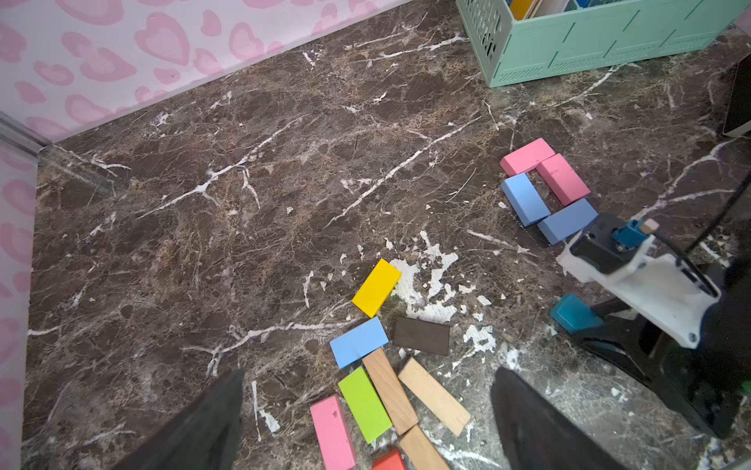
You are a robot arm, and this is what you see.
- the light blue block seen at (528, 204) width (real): 1.4 inches
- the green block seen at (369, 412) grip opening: 1.2 inches
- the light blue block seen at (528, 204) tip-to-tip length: 2.4 inches
